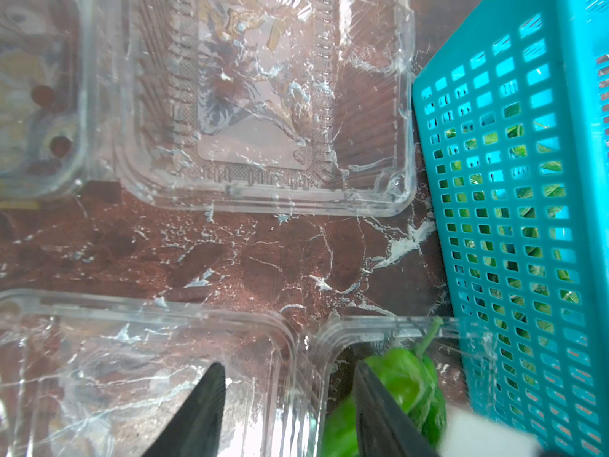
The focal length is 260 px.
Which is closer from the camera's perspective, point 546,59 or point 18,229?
point 18,229

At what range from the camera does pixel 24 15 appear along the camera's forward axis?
10.8 centimetres

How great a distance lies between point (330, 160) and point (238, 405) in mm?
158

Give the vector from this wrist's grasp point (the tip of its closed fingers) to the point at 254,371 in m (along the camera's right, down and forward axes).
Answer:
(-0.025, 0.032, 0.060)

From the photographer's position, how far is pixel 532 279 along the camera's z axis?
0.518 ft

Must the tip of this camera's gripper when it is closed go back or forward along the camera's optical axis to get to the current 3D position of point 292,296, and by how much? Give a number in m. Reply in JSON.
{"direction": "forward", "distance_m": 0.072}

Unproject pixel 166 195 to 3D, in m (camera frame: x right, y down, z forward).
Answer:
(-0.075, -0.017, 0.134)

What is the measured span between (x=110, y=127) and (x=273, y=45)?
10.7 centimetres

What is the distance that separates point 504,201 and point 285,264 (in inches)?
5.43

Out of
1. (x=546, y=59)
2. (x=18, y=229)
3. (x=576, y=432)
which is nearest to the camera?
(x=18, y=229)

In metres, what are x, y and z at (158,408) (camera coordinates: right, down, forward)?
(-0.078, 0.090, 0.132)

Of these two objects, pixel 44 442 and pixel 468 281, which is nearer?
pixel 44 442

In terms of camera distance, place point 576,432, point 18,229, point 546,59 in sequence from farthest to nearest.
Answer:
point 576,432 → point 546,59 → point 18,229

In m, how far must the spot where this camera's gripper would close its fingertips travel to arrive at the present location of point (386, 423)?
0.039

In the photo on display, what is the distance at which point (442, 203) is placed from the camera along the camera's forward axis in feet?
0.691

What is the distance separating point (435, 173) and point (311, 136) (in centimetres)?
10.6

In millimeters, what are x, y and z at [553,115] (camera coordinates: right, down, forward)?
(120, -51, 132)

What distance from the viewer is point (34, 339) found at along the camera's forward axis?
4.29 inches

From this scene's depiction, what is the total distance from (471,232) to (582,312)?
0.068m

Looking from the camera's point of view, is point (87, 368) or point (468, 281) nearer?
point (87, 368)

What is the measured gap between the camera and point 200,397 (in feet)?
0.243

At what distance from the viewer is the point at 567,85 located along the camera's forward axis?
0.122 metres

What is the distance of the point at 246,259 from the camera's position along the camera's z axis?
154mm

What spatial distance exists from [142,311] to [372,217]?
0.523 ft

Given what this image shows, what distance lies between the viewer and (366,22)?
196 mm

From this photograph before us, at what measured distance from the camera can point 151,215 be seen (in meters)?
0.131

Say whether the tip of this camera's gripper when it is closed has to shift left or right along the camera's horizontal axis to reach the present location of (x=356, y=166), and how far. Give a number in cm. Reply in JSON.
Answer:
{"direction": "right", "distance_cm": 4.4}
